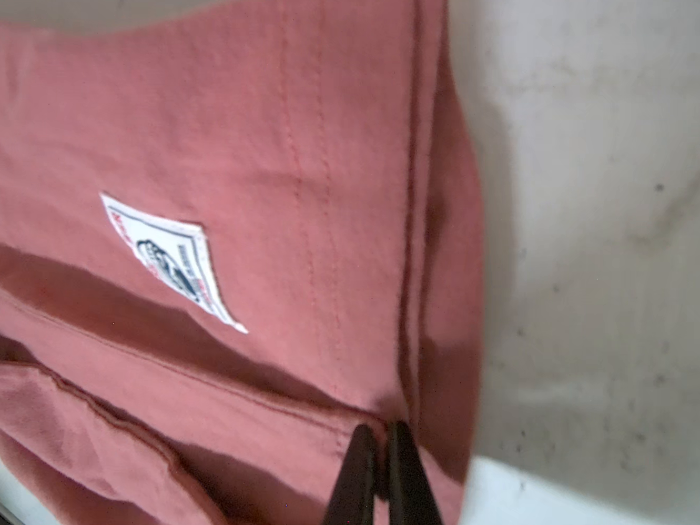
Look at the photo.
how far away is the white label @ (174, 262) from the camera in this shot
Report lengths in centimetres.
Close to 10.6 centimeters.
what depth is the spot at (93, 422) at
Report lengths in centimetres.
Close to 18.8 centimeters.
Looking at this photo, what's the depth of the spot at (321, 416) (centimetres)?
The camera is 11.0 centimeters from the spot at (321, 416).
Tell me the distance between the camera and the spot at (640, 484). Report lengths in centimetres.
Roughly 7.5 centimeters.
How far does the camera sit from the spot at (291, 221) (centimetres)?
That's 8.3 centimeters.
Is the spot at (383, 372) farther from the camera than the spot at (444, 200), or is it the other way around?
The farther one is the spot at (383, 372).
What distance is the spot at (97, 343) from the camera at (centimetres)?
Estimated at 15.4 centimeters.
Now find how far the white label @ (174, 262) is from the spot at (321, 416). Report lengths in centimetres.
Straight line: 6.1 centimeters.
